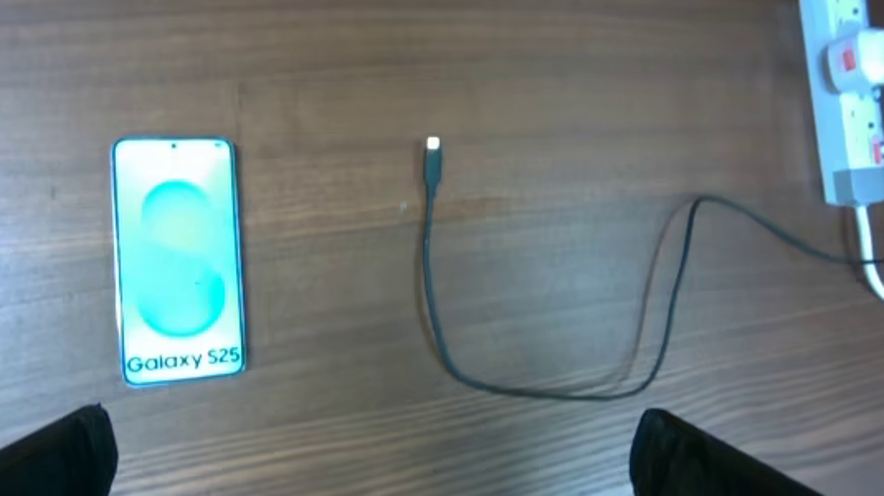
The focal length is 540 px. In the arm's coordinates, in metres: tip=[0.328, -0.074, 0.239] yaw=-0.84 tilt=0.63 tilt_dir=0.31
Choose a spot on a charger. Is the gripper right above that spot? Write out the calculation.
Charger: pixel (430, 228)
Spot straight below the gripper: (264, 342)
Gap right in the image ≈ 0.113 m
Gap up in the image ≈ 0.078 m
Image right, in the arm's axes = (cos(yaw), sin(yaw)) = (cos(-0.84), sin(-0.84)) = (0.667, -0.745)
Image up, in the arm's axes = (-sin(yaw), cos(yaw)) = (0.745, 0.667)
Move = gap right × image right + gap up × image up = 0.113 × (0.667, -0.745) + 0.078 × (0.745, 0.667) = (0.133, -0.032) m
Target = tip + move = (0.328, -0.074) + (0.133, -0.032) = (0.461, -0.106) m
Distance to move = √(0.133² + (-0.032)²) = 0.137 m
Lined up (within 0.02 m)? 0.137 ≥ 0.02, so no
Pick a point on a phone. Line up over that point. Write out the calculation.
Phone: pixel (177, 260)
Spot straight below the gripper: (264, 342)
Gap right in the image ≈ -0.052 m
Gap up in the image ≈ 0.050 m
Image right, in the arm's axes = (cos(yaw), sin(yaw)) = (cos(-0.84), sin(-0.84)) = (0.667, -0.745)
Image up, in the arm's axes = (-sin(yaw), cos(yaw)) = (0.745, 0.667)
Move = gap right × image right + gap up × image up = -0.052 × (0.667, -0.745) + 0.050 × (0.745, 0.667) = (0.003, 0.072) m
Target = tip + move = (0.328, -0.074) + (0.003, 0.072) = (0.331, -0.002) m
Distance to move = √(0.003² + 0.072²) = 0.072 m
Lined up to begin with (within 0.02 m)? 0.072 ≥ 0.02, so no
